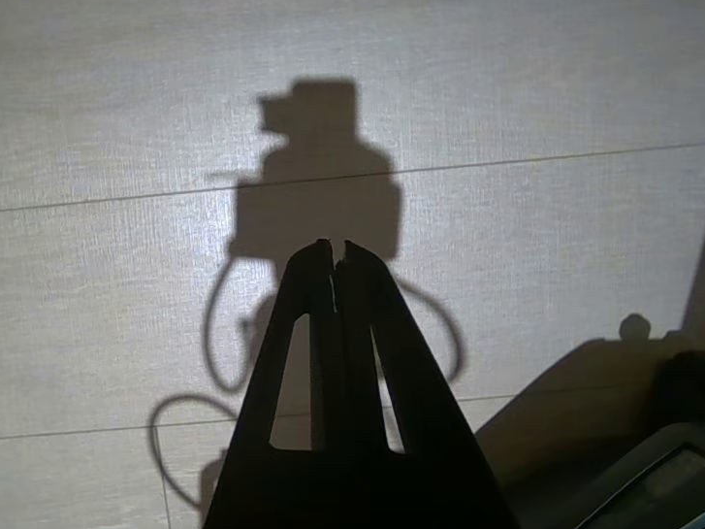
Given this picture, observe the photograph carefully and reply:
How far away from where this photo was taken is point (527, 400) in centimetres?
55.6

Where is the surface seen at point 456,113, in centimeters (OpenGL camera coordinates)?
(8.0, 11.9, -51.9)

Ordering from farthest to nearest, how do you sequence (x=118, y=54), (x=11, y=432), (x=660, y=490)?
(x=11, y=432), (x=118, y=54), (x=660, y=490)

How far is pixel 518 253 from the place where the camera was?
539mm

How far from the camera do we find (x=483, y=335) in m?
0.55

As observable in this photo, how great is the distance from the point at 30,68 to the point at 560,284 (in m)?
0.47

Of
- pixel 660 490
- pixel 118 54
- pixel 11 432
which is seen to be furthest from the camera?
pixel 11 432

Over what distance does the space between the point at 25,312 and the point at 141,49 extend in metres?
0.24

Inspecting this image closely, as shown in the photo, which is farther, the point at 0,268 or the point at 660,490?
the point at 0,268

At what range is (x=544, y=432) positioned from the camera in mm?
562

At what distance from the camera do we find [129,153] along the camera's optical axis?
19.62 inches

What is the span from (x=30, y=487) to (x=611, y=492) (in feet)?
1.54

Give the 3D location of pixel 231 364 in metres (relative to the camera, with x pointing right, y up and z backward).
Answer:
(-0.104, -0.085, -0.528)

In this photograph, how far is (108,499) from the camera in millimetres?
539

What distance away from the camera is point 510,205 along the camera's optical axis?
53.4 cm

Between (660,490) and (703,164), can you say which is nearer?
(660,490)

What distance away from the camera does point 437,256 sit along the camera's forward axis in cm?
53.4

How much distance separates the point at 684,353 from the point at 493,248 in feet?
0.56

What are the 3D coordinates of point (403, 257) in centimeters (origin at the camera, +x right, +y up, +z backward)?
(4.0, 0.5, -53.1)

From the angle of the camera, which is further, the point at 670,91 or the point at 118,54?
the point at 670,91

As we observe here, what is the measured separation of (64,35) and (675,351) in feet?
1.85

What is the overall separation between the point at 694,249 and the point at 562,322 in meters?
0.12

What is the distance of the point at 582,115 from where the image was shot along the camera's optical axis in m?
0.53
